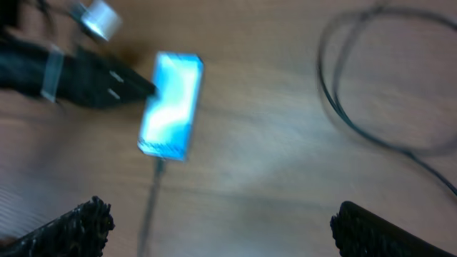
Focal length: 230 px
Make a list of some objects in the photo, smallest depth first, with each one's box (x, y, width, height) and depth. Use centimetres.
black cable: [316, 4, 141, 192]; 32.7 cm
black cable: [137, 157, 29, 100]; 33.6 cm

